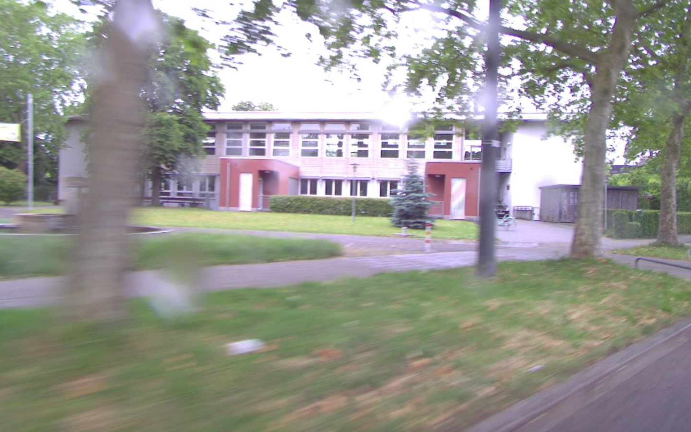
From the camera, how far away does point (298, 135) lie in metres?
43.1

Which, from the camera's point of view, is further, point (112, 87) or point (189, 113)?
point (189, 113)

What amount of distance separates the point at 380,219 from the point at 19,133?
126ft

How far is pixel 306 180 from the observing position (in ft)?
155

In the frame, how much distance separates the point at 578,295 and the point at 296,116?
3689cm

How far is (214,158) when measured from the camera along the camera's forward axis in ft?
145

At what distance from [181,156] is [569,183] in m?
28.0

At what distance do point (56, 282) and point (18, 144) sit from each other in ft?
185

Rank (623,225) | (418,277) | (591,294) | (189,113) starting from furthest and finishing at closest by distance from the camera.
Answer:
(189,113) > (623,225) > (418,277) > (591,294)

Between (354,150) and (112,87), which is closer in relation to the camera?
(112,87)

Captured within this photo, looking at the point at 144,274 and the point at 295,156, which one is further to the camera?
the point at 295,156

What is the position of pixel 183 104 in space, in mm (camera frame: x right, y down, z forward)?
(-12066, -7948, 34975)

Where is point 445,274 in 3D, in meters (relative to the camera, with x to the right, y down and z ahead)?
(2.00, 1.12, 9.67)

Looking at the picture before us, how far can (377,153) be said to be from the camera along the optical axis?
138ft

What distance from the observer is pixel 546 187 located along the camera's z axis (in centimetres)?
3533

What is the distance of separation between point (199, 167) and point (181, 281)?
116 feet

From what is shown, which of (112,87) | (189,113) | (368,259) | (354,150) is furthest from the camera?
(354,150)

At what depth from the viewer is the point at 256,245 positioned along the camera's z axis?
37.2ft

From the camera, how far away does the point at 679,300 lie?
26.2 ft

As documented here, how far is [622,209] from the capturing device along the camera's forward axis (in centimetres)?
2613

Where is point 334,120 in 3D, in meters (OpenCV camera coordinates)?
(-1.07, -8.17, 42.62)

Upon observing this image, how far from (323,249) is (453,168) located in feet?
76.9

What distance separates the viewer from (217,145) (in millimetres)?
44200
